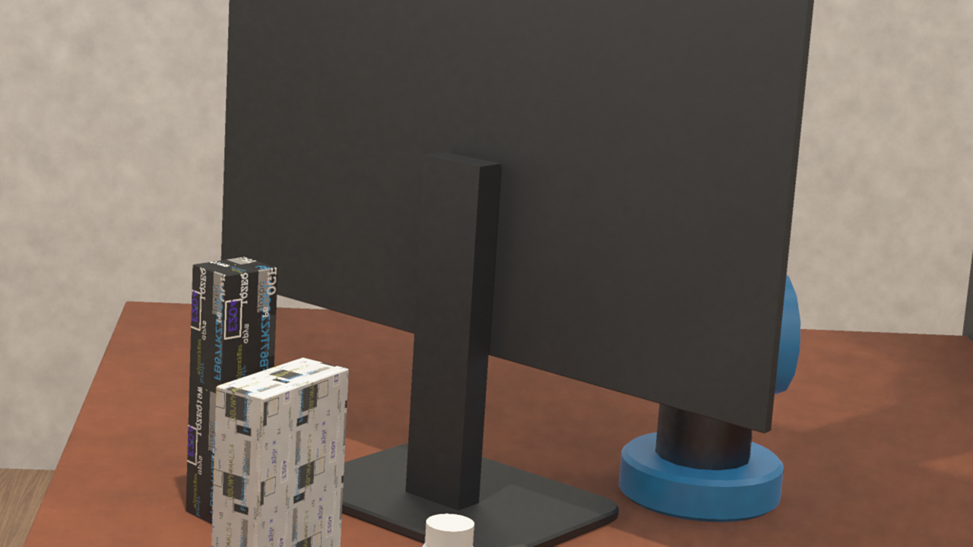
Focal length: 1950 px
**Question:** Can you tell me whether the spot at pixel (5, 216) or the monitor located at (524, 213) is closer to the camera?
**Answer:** The monitor located at (524, 213).

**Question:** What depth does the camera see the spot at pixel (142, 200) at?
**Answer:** 3.60 m.

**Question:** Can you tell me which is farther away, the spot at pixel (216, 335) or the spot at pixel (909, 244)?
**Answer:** The spot at pixel (909, 244).

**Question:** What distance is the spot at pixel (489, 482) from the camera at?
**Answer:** 1.57 m.

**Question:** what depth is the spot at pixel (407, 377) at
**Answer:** 1.89 m.

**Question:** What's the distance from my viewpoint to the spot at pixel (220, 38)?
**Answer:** 3.54 m.

